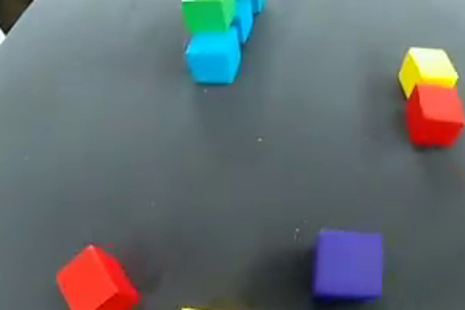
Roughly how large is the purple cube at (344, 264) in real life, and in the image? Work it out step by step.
True size ≈ 3.2 cm
Edges: (315, 263), (383, 266)
Size in the image = √((383 − 315)² + (266 − 263)²) = 68 px
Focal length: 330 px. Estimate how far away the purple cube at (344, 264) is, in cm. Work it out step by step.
Distance from the camera = focal length × true size / size in the image = 330 × 3.2 / 68 = 15.5 cm
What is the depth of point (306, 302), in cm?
17.1
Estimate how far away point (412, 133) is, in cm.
20.3
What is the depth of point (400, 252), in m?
0.180
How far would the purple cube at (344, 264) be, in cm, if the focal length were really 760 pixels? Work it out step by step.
Distance from the camera = focal length × true size / size in the image = 760 × 3.2 / 68 = 35.8 cm
